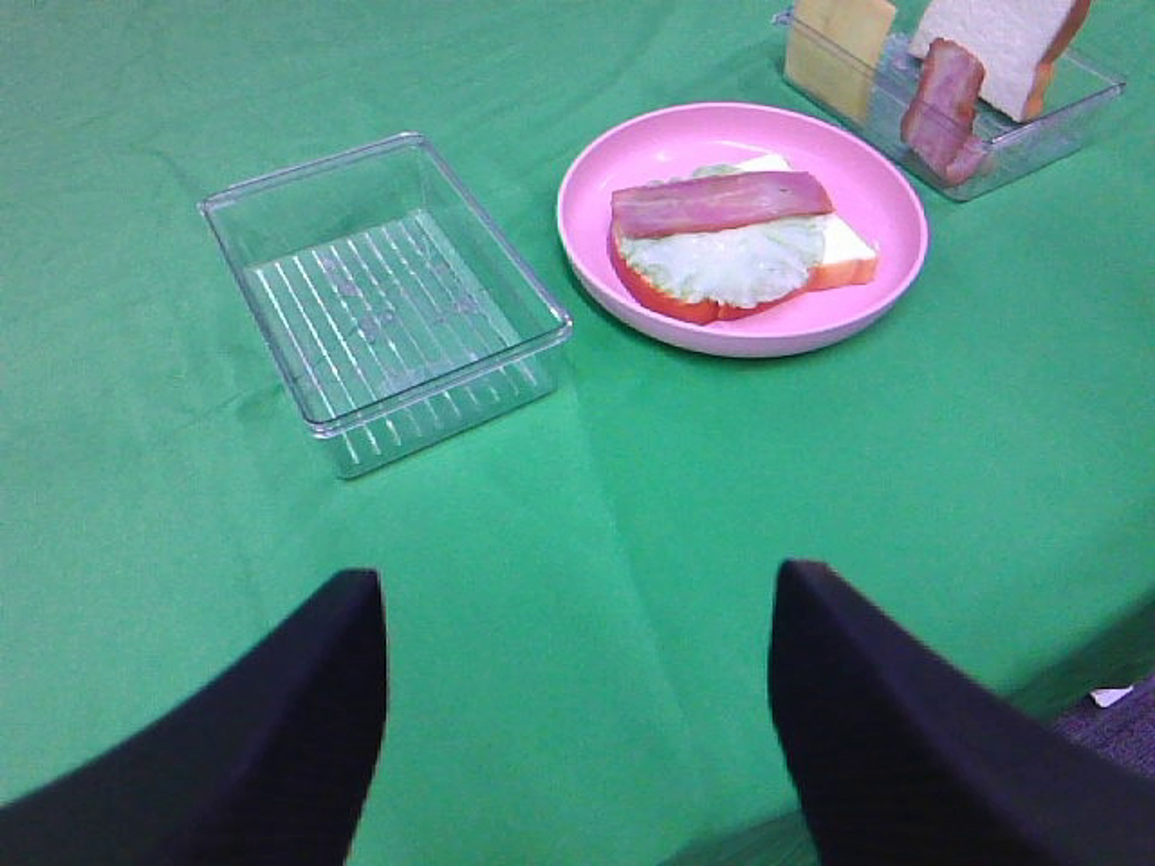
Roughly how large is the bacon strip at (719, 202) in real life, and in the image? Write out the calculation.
Physical size ≈ 12.4 cm
Edges: (614, 218), (821, 187)
Size in pixels = sqrt((821 - 614)^2 + (218 - 187)^2) = 209 px
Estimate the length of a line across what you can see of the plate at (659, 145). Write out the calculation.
Physical size ≈ 20.7 cm
Edges: (558, 230), (926, 230)
Size in pixels = 926 - 558 = 368 px
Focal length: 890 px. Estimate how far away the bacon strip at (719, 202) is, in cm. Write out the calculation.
Depth = focal length * physical size / size in pixels = 890 * 12.4 / 209 = 52.8 cm
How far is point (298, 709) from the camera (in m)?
0.086
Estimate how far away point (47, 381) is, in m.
0.470
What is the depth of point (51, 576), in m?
0.396
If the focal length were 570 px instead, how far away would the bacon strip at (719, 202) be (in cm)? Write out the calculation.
Depth = focal length * physical size / size in pixels = 570 * 12.4 / 209 = 33.8 cm
